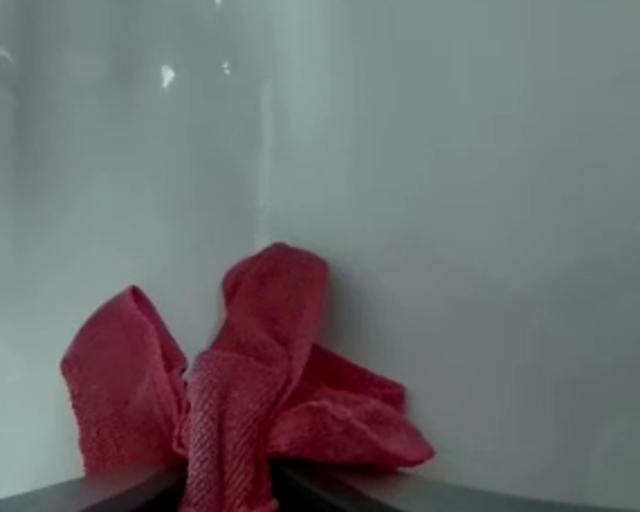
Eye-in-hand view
Q: How far is the red cloth @ <243, 378> from the surface at <250, 445>?
A: Roughly 0.8 inches
Q: What distance separates the red cloth @ <243, 378> from the camera?
A: Roughly 3.6 inches
Q: From this vantage point, how far off is the surface at <176, 483>?
A: Roughly 2.8 inches
Q: What's the depth of the surface at <290, 445> in this frame?
A: Roughly 3.4 inches
Q: I want to know how far the surface at <250, 445> is from the camera.
A: Roughly 3.2 inches
Q: Looking at this photo, what's the depth of the surface at <212, 481>?
A: Roughly 2.9 inches
